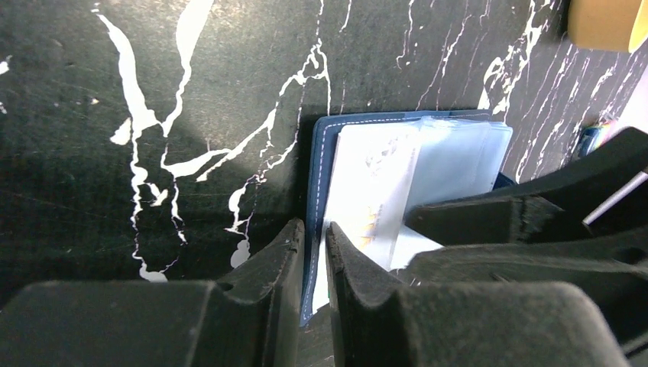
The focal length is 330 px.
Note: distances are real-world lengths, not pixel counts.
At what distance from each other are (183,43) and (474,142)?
0.532 feet

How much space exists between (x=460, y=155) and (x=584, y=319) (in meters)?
0.169

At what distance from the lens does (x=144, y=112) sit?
0.306ft

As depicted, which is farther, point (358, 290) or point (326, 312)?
point (326, 312)

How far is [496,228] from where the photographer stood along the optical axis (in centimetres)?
18.3

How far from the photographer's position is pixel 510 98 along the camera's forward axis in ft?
0.808

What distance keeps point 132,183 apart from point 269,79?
5.5cm

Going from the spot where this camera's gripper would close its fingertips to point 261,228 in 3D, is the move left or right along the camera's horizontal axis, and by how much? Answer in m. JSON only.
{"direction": "left", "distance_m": 0.021}

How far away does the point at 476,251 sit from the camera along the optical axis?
144mm

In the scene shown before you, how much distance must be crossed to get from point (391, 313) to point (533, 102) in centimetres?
31.0

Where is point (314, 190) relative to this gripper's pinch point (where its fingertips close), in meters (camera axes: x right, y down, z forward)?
(0.001, -0.016, -0.008)

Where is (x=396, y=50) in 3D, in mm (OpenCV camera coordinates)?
(36, -62, 149)

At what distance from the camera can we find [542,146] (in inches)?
13.53

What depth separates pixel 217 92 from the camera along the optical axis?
10.4 cm

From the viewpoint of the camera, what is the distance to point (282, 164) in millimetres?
132

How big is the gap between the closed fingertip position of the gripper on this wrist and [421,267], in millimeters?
53

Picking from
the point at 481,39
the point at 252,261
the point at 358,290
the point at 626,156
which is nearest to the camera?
the point at 358,290

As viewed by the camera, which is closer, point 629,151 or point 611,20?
point 629,151

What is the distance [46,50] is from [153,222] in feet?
0.179

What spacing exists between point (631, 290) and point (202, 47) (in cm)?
18.2

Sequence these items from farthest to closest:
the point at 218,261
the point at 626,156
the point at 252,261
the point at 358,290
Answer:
1. the point at 626,156
2. the point at 218,261
3. the point at 252,261
4. the point at 358,290

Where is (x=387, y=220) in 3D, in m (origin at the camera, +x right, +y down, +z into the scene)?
(0.038, 0.018, 0.179)

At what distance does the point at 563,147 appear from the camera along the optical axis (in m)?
0.400

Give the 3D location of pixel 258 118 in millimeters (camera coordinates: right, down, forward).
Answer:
(-21, -24, 117)

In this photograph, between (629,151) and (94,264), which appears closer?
(94,264)

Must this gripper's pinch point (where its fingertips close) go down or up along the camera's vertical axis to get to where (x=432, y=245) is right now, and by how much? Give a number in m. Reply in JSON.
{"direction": "down", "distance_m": 0.021}

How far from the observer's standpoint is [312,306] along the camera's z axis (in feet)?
0.556
